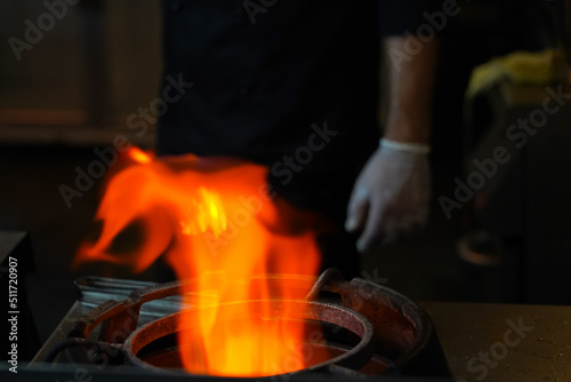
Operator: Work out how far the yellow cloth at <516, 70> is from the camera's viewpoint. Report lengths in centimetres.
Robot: 267.6 centimetres
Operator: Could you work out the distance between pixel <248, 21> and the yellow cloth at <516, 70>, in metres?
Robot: 0.873 metres
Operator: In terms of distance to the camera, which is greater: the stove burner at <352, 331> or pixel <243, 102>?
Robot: pixel <243, 102>
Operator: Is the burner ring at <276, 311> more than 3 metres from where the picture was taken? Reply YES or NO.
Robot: NO
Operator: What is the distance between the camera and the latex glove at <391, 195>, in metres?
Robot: 1.926 metres
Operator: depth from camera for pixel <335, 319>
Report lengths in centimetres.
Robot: 144.4 centimetres
